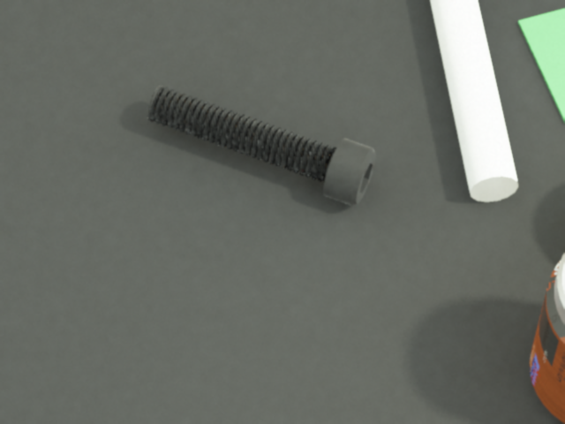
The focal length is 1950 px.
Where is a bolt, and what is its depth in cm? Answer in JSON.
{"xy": [269, 143], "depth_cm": 98.9}
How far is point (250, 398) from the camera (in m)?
0.941
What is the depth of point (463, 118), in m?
0.998
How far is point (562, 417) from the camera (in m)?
0.925
